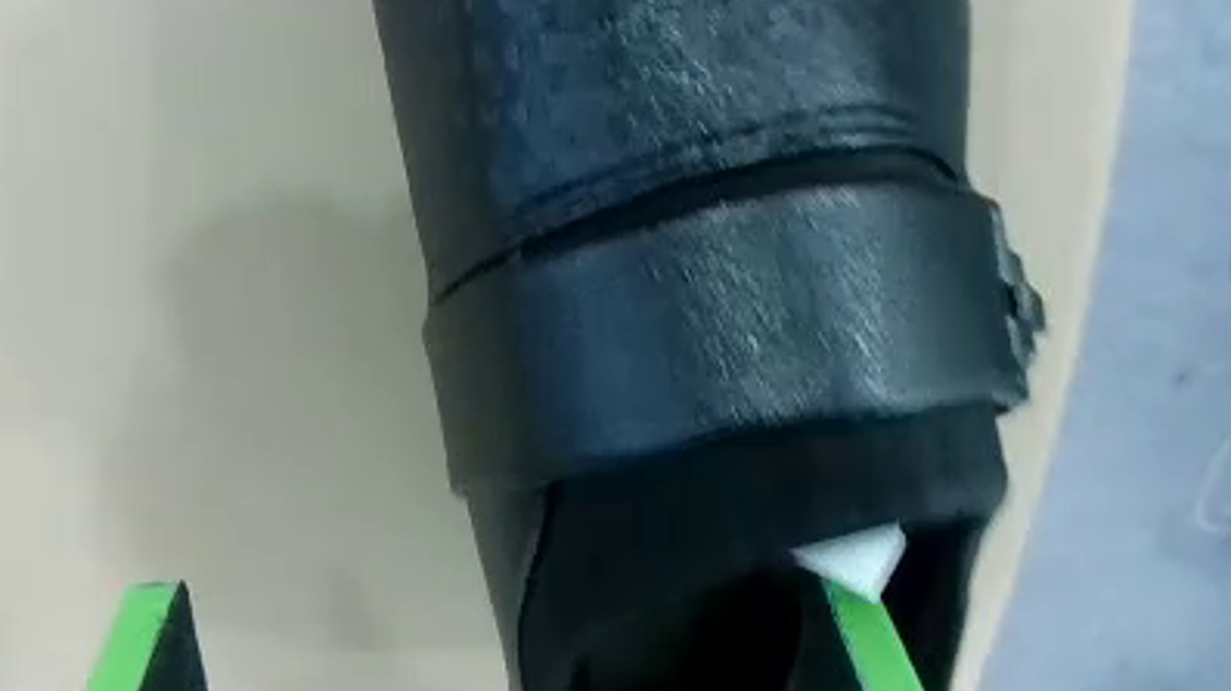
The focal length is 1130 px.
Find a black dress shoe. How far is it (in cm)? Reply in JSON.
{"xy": [655, 103], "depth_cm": 10.9}
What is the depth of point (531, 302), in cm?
11.4
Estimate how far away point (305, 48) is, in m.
0.175
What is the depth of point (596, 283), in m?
0.109
